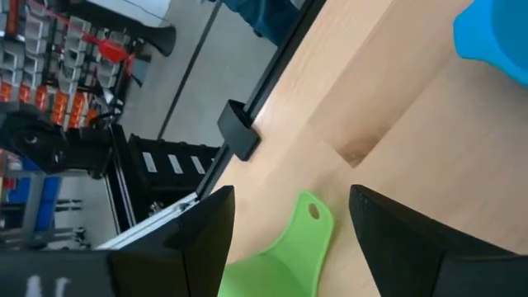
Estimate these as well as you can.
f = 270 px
Prompt: Straight-line check: does the light blue cup at 492,21 lie more than 5 cm from the fingertips?
Response: Yes.

Prompt: The green measuring cup at 277,273 doesn't move. Which way, right or left, does the light blue cup at 492,21 need to travel in the image to reach it?
Response: left

Prompt: Looking from the green measuring cup at 277,273 in the image, is the light blue cup at 492,21 up or down?
Response: up

Prompt: Taking the green measuring cup at 277,273 as the reference, is the light blue cup at 492,21 closer or farther from the camera's point of view?
Response: closer

